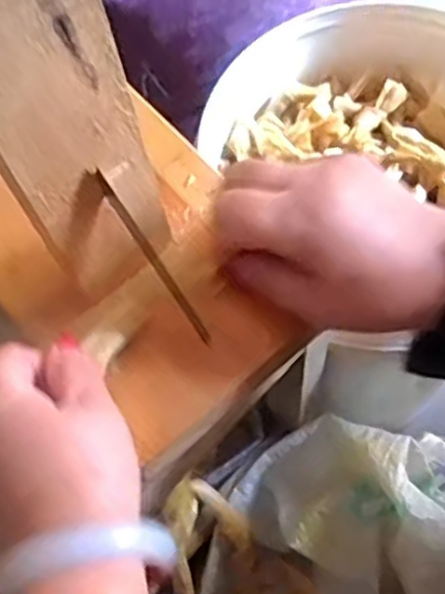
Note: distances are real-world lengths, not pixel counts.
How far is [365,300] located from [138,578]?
15.5cm

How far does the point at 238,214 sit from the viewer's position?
327mm

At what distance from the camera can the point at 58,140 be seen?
0.289 meters

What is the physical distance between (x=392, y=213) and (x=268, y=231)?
56mm

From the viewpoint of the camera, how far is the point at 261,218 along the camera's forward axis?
320mm

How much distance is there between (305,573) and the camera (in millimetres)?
605

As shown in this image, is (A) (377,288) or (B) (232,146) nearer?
(A) (377,288)

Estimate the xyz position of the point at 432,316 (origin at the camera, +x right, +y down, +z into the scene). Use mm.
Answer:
(96, 9, 320)

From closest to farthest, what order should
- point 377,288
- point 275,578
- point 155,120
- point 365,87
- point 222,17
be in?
1. point 377,288
2. point 155,120
3. point 275,578
4. point 365,87
5. point 222,17

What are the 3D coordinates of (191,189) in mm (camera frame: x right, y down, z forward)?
(-17, -58, 411)

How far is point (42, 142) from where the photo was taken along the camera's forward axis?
285 millimetres

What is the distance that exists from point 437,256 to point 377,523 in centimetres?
29.5

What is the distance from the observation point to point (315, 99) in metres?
0.650

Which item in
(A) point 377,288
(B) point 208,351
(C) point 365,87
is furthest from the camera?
(C) point 365,87

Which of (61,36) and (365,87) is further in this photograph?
(365,87)

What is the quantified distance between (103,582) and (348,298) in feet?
0.527

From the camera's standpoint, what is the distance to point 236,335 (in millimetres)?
360

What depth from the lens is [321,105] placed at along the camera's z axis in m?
0.642

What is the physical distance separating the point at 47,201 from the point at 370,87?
439 mm

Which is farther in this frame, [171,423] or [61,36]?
[171,423]

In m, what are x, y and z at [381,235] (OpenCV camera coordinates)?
(0.070, -0.026, 0.317)

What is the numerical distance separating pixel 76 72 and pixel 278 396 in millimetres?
403

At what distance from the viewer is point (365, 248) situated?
0.316 metres
